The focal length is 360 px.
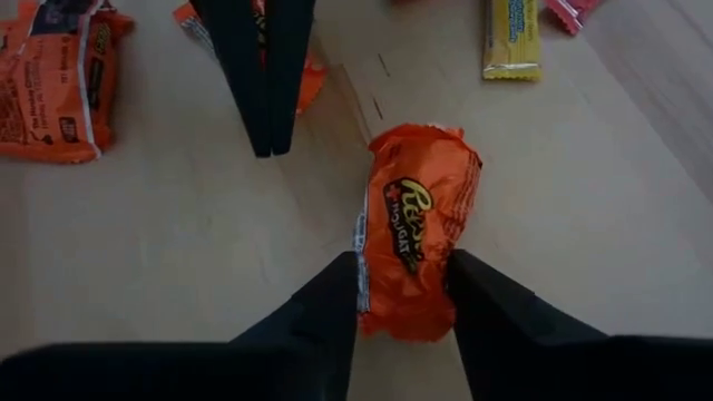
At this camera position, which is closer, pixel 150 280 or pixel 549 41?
pixel 150 280

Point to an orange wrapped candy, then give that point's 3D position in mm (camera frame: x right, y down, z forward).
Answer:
(414, 224), at (16, 7, 105)

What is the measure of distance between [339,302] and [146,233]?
87 millimetres

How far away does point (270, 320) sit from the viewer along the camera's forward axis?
0.066m

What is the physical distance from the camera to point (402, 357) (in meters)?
0.112

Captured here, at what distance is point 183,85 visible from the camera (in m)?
0.148

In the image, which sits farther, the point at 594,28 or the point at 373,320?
the point at 594,28

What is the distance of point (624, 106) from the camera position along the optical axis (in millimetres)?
147

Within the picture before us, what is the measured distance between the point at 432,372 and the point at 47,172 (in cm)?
15.4

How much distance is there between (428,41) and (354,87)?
0.133 feet

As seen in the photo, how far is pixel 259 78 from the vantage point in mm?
91

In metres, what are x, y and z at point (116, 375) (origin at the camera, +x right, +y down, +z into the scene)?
(-0.025, 0.018, 0.037)

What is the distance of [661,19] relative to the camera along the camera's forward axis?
165mm

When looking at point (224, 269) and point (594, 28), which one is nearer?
point (224, 269)

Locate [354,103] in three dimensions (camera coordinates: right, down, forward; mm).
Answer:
(-2, -40, 146)

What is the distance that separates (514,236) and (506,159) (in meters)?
0.030

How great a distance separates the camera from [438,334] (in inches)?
3.98

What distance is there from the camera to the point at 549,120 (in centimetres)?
14.4
